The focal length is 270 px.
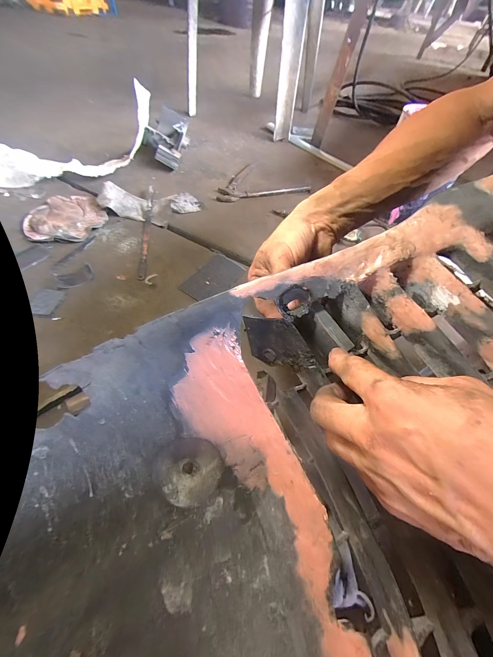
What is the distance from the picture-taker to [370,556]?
192 mm

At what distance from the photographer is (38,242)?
1.624 feet

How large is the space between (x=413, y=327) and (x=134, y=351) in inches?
8.72

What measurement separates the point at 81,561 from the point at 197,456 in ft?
0.421

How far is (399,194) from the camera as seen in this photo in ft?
0.963

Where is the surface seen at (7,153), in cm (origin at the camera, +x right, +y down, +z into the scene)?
(-54.3, -39.9, 61.3)

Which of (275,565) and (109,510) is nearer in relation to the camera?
(275,565)

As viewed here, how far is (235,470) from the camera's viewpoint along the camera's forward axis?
0.243 m

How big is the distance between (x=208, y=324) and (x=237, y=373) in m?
0.050

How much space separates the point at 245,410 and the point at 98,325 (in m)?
0.290

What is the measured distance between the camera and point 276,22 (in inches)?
70.71

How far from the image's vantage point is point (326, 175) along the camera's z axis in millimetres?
780

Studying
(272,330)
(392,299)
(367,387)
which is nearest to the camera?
(367,387)

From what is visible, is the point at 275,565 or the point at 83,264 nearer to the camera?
the point at 275,565

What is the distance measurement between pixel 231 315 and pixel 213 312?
0.048 feet

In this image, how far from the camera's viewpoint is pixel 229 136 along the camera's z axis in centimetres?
89.4

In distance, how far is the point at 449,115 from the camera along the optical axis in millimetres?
273

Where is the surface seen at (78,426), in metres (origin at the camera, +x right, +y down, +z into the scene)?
(-0.141, 0.082, 0.226)

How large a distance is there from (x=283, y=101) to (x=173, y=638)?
1144 mm

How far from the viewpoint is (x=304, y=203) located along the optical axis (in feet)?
0.919

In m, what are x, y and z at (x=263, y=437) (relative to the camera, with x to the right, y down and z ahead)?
(0.015, 0.098, 0.241)

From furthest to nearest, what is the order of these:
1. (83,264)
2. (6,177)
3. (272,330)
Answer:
(6,177) → (83,264) → (272,330)

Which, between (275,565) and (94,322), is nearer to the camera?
(275,565)
